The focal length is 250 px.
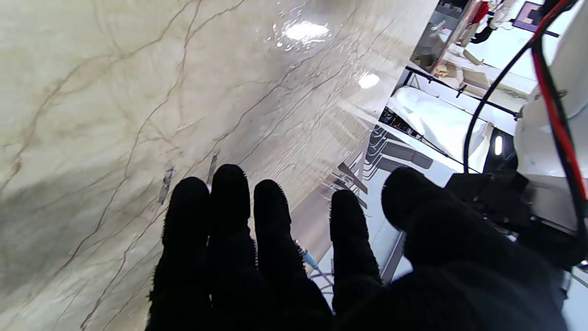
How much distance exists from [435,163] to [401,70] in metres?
0.545

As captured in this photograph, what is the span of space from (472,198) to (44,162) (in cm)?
27.2

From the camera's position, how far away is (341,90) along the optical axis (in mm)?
462

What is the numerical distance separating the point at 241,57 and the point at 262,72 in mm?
37

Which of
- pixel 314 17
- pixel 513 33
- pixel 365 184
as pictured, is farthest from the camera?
pixel 513 33

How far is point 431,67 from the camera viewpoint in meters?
1.922

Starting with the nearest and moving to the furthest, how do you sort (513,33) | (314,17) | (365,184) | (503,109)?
(314,17) < (365,184) < (503,109) < (513,33)

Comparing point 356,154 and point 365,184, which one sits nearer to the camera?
point 365,184

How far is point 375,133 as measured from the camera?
3.944 feet

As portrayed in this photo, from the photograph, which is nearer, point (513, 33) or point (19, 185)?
point (19, 185)

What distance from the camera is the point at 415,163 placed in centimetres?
114.1

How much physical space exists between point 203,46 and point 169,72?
32mm

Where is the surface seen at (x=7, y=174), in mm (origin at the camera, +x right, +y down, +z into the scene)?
(-149, 5, 127)

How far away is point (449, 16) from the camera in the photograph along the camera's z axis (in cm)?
200.7

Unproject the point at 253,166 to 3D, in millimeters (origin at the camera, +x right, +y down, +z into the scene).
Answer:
(-56, 2, 348)

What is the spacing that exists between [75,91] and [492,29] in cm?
317.1

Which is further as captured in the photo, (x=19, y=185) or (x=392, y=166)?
(x=392, y=166)

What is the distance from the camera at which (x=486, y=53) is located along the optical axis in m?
2.563

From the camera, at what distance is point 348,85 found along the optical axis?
47.9 centimetres

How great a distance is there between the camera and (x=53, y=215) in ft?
0.521

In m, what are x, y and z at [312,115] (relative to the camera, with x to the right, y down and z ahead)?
(0.030, -0.083, 0.415)

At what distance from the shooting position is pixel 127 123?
166 millimetres

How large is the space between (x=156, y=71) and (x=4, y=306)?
18.9cm
